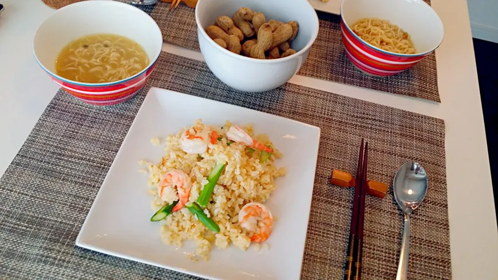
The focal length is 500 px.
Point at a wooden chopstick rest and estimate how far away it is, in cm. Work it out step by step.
Location: (351, 182)
Edges: (331, 176), (387, 192)
Apparent span = √((387 − 331)² + (192 − 176)²) = 58 px
Actual span ≈ 7.2 cm
Distance = focal length × actual span ÷ apparent span = 500 × 7.2 ÷ 58 = 62.1 cm
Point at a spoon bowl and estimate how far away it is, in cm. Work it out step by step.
Location: (410, 186)
Edges: (406, 213), (413, 162)
Apparent span = √((413 − 406)² + (213 − 162)²) = 51 px
Actual span ≈ 6.5 cm
Distance = focal length × actual span ÷ apparent span = 500 × 6.5 ÷ 51 = 63.7 cm
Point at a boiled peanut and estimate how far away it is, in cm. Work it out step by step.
Location: (262, 42)
Edges: (256, 58), (269, 24)
Apparent span = √((269 − 256)² + (58 − 24)²) = 36 px
Actual span ≈ 4.7 cm
Distance = focal length × actual span ÷ apparent span = 500 × 4.7 ÷ 36 = 65.3 cm
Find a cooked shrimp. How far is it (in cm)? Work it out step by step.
Location: (245, 139)
Edges: (228, 130), (273, 152)
Apparent span = √((273 − 228)² + (152 − 130)²) = 50 px
Actual span ≈ 5.9 cm
Distance = focal length × actual span ÷ apparent span = 500 × 5.9 ÷ 50 = 59.0 cm
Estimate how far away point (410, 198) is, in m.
0.622
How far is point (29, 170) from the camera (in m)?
0.607
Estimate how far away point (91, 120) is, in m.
0.658
